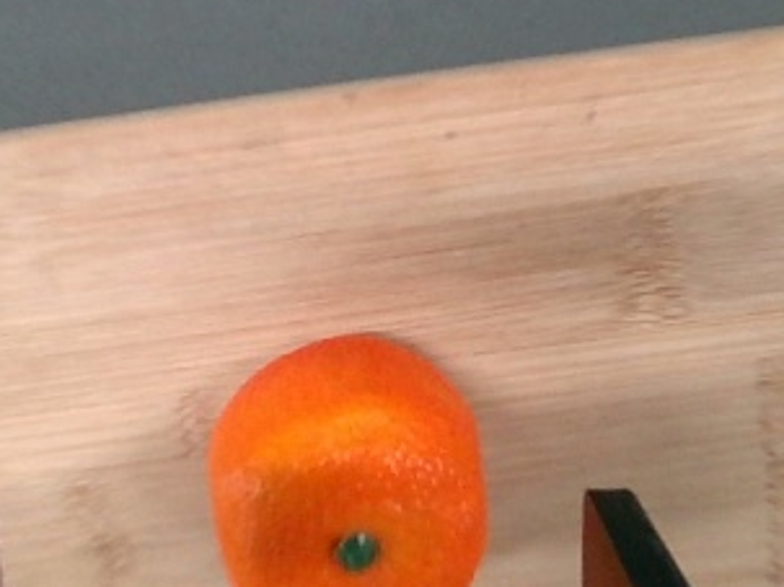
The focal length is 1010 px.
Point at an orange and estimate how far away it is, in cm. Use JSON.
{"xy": [345, 451], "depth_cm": 21.6}
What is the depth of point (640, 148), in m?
0.256
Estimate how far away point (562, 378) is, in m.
0.268
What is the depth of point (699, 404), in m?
0.269
